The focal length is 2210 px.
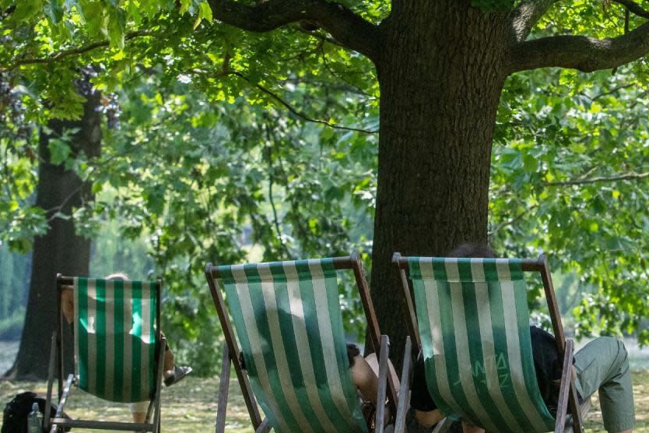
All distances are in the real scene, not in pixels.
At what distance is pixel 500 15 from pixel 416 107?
0.69 m

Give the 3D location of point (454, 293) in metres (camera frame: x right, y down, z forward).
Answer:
(0.52, 0.31, 8.82)

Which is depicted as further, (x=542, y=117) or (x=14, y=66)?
(x=542, y=117)

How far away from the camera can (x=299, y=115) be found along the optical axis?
612 inches

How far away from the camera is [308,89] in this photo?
26830 mm

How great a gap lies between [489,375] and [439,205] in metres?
3.03

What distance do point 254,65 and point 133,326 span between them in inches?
86.6

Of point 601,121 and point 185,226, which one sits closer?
point 601,121

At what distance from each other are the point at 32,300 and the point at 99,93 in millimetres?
2888

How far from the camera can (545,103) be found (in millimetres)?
21098

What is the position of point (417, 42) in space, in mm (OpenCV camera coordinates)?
(503, -940, 11937)

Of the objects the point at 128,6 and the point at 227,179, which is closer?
the point at 128,6

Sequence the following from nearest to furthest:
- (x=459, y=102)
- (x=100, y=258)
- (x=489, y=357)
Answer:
(x=489, y=357), (x=459, y=102), (x=100, y=258)

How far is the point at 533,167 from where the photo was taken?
18.7m

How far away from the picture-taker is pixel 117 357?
1415cm

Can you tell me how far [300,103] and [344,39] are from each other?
15.0 m

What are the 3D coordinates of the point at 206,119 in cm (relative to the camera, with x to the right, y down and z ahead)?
(-124, -102, 2314)

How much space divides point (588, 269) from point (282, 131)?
4.20m

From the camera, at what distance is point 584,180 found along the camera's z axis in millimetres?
22445

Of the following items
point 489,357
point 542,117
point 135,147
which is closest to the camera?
point 489,357

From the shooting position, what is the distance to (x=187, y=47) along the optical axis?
591 inches

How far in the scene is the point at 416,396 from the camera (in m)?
9.50

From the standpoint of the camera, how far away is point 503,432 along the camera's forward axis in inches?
370
